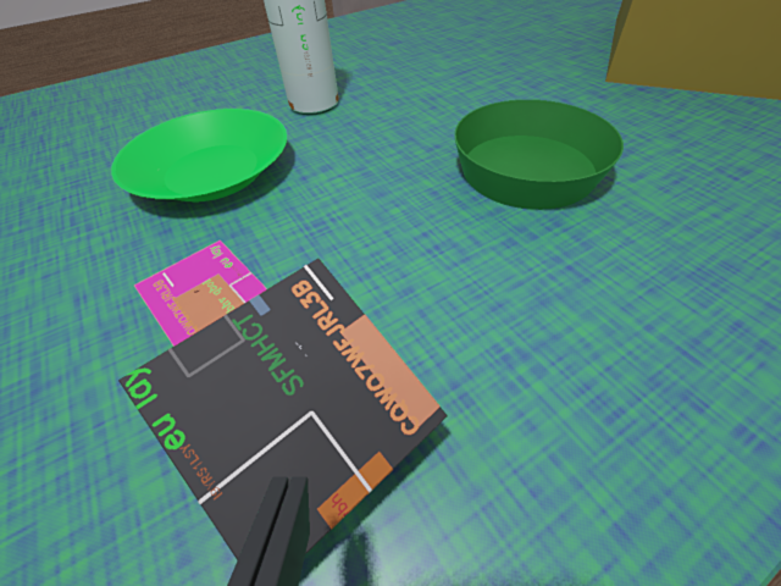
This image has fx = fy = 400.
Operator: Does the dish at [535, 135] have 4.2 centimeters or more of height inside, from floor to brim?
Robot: Nope
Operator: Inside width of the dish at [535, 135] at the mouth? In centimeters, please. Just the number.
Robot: 12.1
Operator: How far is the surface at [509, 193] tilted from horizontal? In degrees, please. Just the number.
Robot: 72
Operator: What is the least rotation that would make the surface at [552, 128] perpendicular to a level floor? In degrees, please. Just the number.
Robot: 18
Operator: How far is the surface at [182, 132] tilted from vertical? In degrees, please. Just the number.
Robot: 52
